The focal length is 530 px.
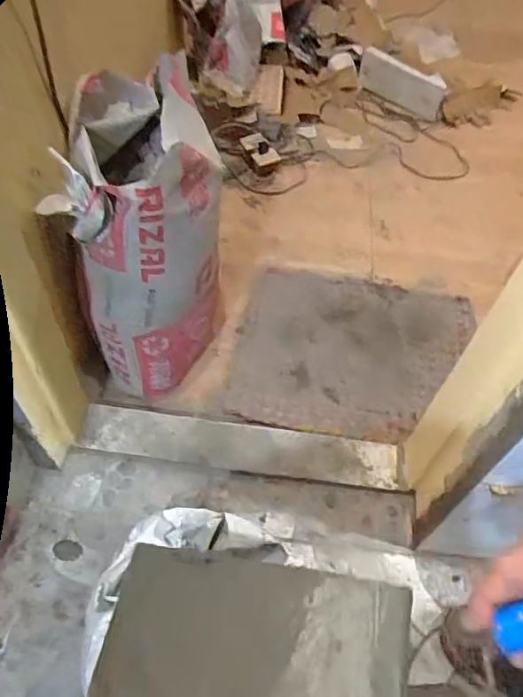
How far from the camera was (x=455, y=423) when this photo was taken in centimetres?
74.8

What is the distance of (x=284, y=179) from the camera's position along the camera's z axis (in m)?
1.376

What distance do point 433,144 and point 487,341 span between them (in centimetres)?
101.8

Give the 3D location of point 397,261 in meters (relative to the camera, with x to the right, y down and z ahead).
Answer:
(0.325, -0.209, 1.258)

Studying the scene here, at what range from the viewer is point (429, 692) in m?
0.762

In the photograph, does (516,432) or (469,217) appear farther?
(469,217)

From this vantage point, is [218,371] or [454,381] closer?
[454,381]

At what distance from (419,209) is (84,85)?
865mm

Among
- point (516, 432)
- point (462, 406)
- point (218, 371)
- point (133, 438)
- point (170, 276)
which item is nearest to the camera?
point (516, 432)

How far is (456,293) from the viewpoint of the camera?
1217mm

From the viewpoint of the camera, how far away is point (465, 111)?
1.530 m

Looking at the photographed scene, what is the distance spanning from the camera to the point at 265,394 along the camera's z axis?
1021 mm

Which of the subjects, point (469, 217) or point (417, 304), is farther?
point (469, 217)

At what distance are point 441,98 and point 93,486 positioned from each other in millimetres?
1433

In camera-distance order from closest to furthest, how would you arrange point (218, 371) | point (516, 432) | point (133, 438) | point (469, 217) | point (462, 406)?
point (516, 432) → point (462, 406) → point (133, 438) → point (218, 371) → point (469, 217)

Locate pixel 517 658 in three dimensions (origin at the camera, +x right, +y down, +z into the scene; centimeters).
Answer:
(20.1, 24.4, 41.4)

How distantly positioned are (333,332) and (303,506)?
1.295 feet

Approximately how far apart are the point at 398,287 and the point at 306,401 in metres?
0.370

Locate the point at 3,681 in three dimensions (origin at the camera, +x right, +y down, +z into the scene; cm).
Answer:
(-35.8, 46.1, 73.0)

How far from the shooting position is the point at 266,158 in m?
1.354

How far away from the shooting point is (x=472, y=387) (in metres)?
0.692

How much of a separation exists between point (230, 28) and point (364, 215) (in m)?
0.598

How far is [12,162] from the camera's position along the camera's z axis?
73.6cm
